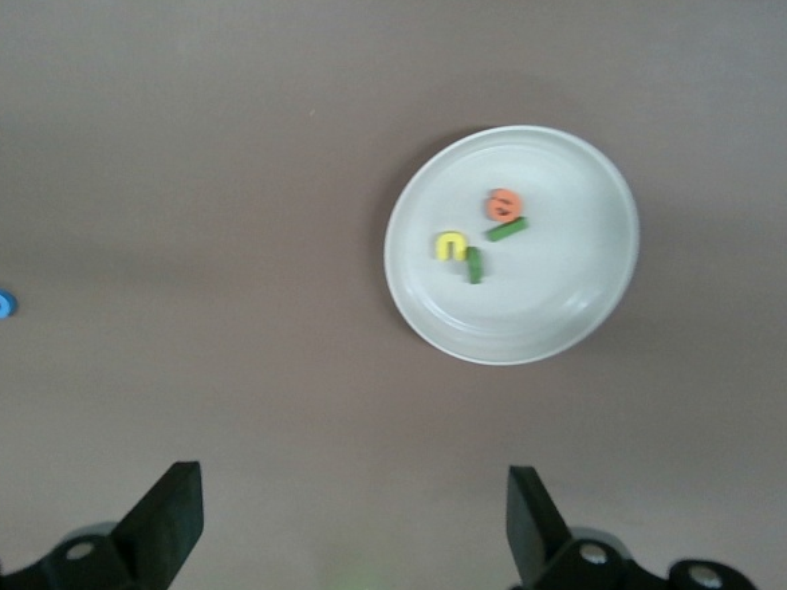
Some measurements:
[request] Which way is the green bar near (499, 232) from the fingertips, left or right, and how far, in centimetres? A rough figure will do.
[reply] right: 10 centimetres
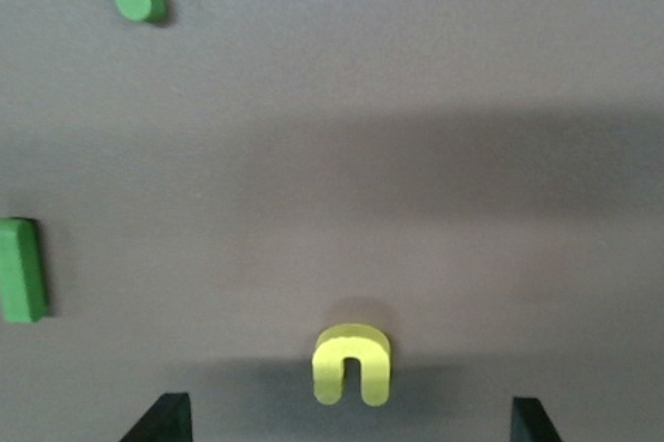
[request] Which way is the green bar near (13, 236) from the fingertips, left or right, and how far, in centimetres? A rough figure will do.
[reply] left: 10 centimetres
